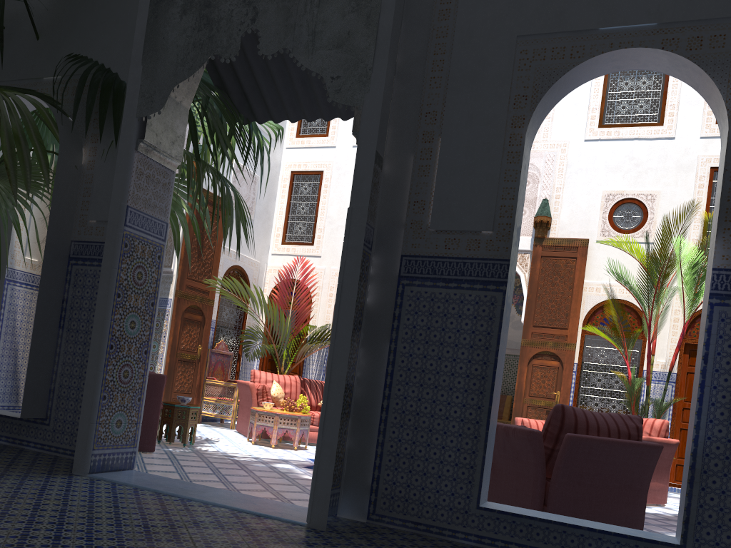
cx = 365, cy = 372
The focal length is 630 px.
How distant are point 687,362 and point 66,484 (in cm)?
590

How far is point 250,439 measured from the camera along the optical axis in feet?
19.7

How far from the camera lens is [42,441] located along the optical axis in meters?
3.22

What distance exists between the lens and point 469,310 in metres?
2.46

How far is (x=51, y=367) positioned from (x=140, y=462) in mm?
875

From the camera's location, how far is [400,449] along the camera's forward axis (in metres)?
2.52

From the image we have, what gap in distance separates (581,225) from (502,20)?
4.67m

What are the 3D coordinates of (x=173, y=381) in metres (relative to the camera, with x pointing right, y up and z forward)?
(-2.03, -0.09, 6.59)

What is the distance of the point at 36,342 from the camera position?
3.13 metres

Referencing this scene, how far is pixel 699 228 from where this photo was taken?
6.35 meters

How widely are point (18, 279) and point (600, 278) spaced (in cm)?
552

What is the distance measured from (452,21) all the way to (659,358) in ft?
15.9

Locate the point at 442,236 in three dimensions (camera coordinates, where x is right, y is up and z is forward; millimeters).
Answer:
(312, 549, 2518)

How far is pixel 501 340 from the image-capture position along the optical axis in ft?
7.48

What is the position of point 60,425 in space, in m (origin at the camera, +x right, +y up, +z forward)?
(-1.56, -0.27, 3.19)

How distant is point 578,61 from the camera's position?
93.3 inches

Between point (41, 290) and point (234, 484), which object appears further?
point (234, 484)

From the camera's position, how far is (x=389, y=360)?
2562 millimetres

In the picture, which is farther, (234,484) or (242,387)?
(242,387)

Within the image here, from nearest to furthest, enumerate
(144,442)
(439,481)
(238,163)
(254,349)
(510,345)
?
(439,481)
(238,163)
(144,442)
(254,349)
(510,345)

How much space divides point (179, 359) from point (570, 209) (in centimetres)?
453

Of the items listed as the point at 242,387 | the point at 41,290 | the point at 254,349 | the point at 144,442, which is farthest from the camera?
the point at 254,349

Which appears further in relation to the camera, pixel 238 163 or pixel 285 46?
pixel 238 163
